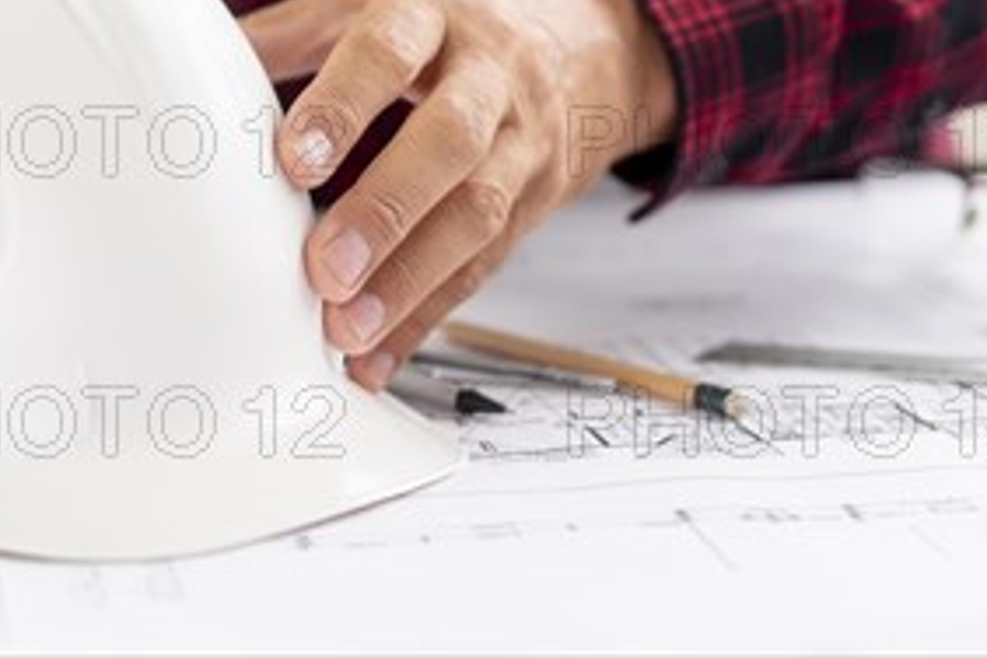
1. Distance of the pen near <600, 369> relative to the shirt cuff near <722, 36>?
0.147 m
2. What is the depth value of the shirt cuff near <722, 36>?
1.209 m
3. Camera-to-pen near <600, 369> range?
1.122 m
